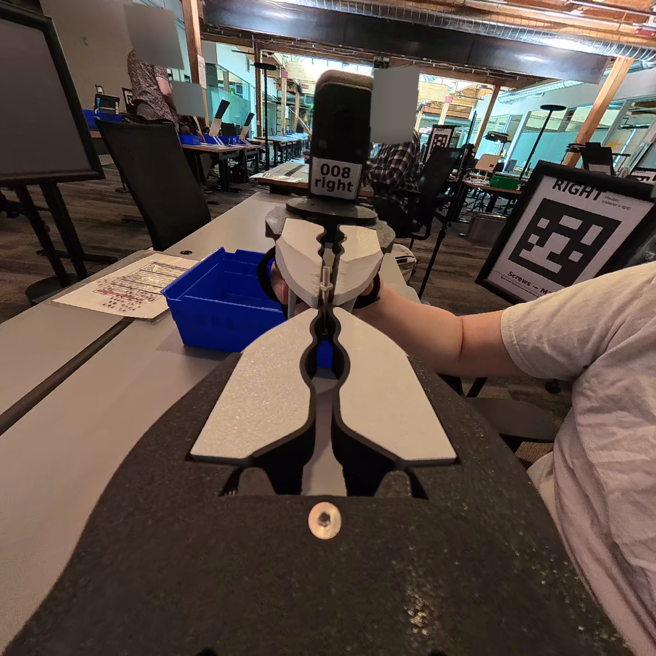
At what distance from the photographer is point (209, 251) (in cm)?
87.5

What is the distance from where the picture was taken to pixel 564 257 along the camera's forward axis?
0.615 meters

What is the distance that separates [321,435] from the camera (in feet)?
1.149

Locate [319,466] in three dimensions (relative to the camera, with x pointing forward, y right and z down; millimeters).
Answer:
(317, -10, 160)

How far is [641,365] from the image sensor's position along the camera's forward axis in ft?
0.908

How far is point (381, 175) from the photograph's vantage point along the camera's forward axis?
189.0 cm

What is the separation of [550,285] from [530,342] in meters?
0.400

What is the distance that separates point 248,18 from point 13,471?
21.722 feet

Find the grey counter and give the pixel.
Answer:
(71, 408)

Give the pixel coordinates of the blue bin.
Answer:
(227, 301)

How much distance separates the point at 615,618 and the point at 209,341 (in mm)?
569

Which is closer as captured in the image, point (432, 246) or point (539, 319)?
point (539, 319)

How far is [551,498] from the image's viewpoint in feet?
1.201

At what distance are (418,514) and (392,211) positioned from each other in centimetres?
220.8

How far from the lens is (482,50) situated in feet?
14.452

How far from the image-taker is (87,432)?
1.038ft

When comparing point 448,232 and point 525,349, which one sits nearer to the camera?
point 525,349

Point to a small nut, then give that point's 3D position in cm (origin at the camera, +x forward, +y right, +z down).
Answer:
(325, 286), at (13.0, -0.1, -2.0)

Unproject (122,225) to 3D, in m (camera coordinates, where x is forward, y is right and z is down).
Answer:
(2.867, -2.141, -1.070)

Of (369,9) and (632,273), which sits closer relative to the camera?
(632,273)
